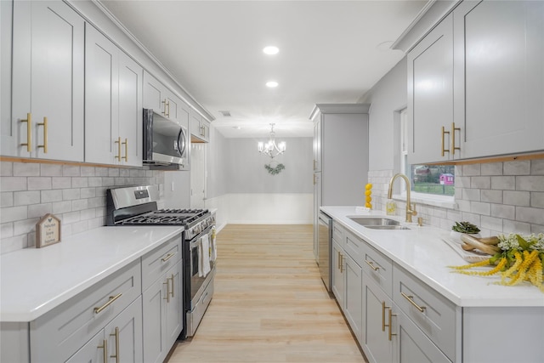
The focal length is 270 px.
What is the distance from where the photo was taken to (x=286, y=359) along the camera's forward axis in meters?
2.01

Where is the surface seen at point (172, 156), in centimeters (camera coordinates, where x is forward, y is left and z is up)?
(256, 93, 23)

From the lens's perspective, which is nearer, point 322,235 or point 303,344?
point 303,344

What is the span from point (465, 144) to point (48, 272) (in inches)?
79.4

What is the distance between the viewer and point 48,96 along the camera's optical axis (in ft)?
4.25

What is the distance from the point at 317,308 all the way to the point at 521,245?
2076mm

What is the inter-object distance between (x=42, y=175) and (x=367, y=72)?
10.4 feet

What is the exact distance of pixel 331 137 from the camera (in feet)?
12.7

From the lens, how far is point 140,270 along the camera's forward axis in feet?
5.05

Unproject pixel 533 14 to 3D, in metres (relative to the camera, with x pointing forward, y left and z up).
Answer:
(1.01, -0.97, 0.62)

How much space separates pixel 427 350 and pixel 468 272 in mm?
361

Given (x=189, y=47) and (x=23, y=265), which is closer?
(x=23, y=265)

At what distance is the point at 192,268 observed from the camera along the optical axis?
225cm

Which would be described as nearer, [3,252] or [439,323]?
[439,323]

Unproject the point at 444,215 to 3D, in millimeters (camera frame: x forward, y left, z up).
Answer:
(2094, -1323, -261)

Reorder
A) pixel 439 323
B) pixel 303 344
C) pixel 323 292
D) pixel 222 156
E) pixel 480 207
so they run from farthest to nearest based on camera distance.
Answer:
pixel 222 156, pixel 323 292, pixel 303 344, pixel 480 207, pixel 439 323

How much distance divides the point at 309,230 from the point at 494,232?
17.2ft

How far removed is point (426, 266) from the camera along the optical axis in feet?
3.93

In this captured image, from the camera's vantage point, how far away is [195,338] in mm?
2268

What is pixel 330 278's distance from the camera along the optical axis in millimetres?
3061

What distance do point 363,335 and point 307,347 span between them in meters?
0.49

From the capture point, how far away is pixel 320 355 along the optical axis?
2049 mm

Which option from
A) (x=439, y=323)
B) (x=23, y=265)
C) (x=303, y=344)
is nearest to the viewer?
(x=439, y=323)
